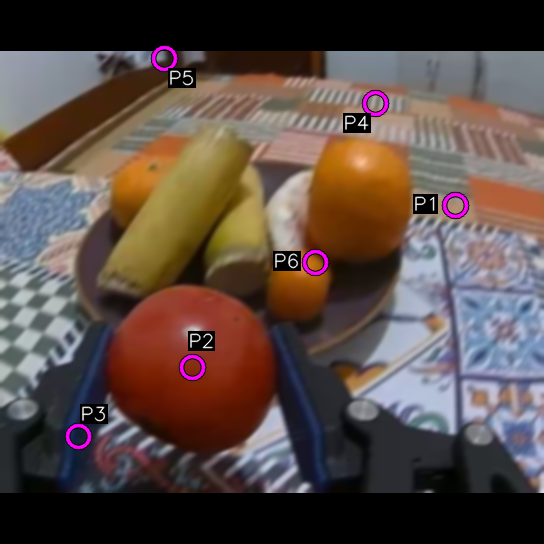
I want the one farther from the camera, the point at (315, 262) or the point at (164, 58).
It's the point at (164, 58).
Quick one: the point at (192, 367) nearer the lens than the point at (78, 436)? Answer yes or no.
no
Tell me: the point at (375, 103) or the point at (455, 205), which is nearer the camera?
That would be the point at (455, 205).
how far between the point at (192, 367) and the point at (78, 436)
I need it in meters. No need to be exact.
Estimated: 0.03 m.
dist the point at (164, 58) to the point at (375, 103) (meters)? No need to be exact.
I'd say 1.26 m.
